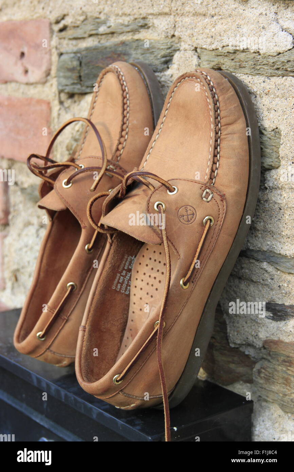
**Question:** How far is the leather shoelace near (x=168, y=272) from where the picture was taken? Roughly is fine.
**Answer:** approximately 55 centimeters

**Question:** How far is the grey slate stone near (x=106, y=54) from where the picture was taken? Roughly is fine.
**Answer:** approximately 71 centimeters

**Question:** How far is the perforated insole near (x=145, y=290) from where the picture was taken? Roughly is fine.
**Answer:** approximately 63 centimeters

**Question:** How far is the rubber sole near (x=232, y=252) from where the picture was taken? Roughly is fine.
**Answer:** approximately 59 centimeters

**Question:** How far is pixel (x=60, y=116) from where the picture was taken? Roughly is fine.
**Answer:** approximately 77 centimeters

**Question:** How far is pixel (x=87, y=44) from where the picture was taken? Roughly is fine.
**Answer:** approximately 73 centimeters

